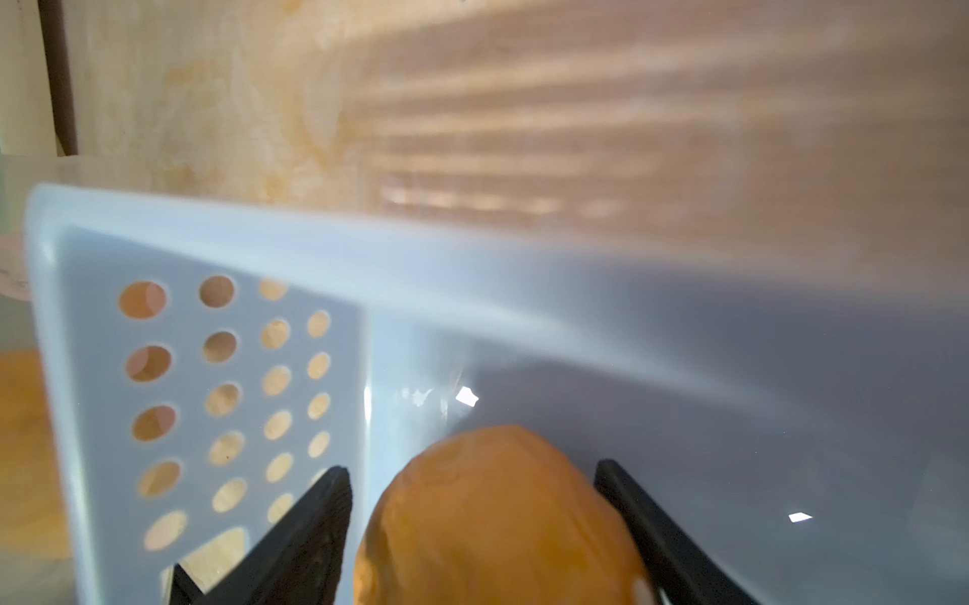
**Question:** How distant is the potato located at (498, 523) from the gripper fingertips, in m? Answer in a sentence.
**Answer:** The gap between the jaw tips and the potato located at (498, 523) is about 0.029 meters.

